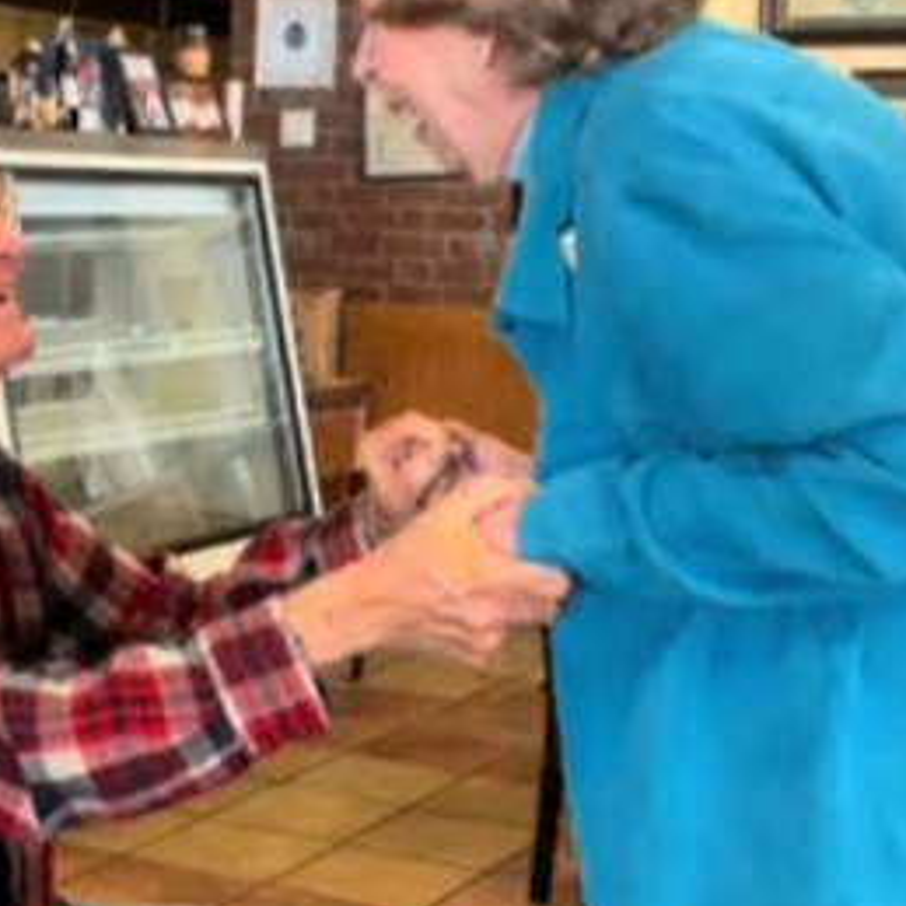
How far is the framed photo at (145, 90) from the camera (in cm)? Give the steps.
Edges: (130, 49), (155, 131)
Actual size: about 20.4 cm
Apparent size = sqrt((155 - 130)^2 + (131 - 49)^2) = 86 px
Focal length: about 2190 px
Distance = focal length * actual size / apparent size = 2190 * 20.4 / 86 = 519.5 cm
